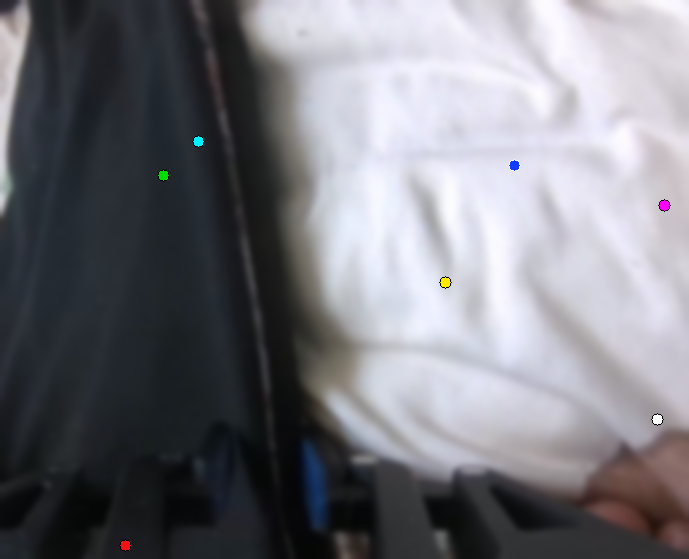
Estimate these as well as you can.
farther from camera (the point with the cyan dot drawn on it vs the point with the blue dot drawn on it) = point with the cyan dot drawn on it
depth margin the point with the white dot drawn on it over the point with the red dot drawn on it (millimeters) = 31
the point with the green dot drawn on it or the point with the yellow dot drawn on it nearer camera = point with the yellow dot drawn on it
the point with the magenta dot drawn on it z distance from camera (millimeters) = 90
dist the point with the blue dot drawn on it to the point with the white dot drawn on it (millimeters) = 68
